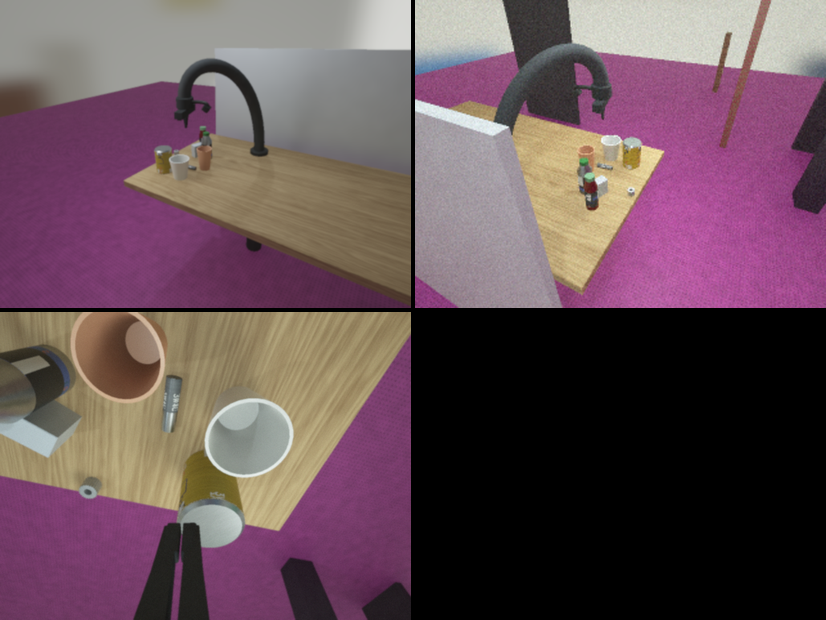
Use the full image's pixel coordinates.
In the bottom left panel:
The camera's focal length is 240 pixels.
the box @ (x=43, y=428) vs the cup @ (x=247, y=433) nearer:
The box.
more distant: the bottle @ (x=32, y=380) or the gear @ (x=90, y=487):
The gear.
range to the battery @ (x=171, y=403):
10.6 in.
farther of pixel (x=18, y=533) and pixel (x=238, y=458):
Pixel (x=18, y=533).
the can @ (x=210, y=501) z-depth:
9.2 in.
